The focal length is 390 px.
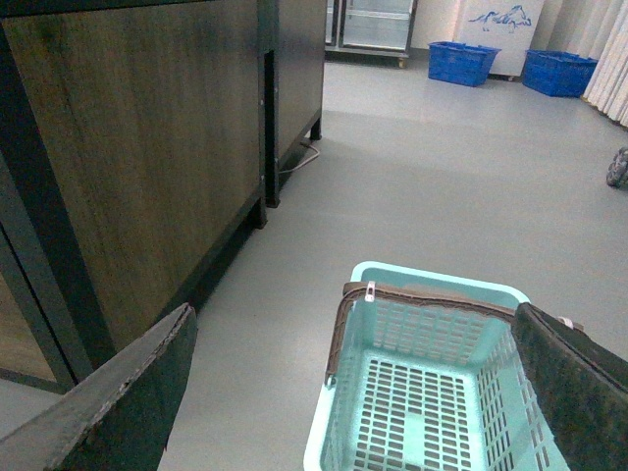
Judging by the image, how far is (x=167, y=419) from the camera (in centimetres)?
8.5

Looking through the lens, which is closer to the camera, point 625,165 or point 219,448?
point 219,448

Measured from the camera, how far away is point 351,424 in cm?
64.0

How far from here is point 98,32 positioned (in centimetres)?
42.9

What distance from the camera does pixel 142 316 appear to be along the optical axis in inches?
23.82

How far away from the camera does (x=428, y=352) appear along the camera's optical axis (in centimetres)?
72.9

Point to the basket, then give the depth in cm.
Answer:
[442, 283], 65.4 cm

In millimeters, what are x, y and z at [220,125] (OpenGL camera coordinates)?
(-189, 235, -791)

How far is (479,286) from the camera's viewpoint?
2.123ft

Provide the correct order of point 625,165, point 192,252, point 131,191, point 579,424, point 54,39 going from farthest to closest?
point 625,165, point 192,252, point 131,191, point 54,39, point 579,424

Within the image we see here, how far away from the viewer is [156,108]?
56.1cm

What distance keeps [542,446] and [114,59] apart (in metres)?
0.693

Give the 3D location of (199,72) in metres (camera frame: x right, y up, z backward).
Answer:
(-0.196, 0.290, -0.669)

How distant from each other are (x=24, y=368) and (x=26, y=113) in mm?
443

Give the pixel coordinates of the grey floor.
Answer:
(442,178)

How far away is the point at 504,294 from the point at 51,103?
66.6 cm

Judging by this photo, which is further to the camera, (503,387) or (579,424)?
(503,387)

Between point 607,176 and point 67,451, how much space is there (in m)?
1.850

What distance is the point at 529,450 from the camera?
1.622ft
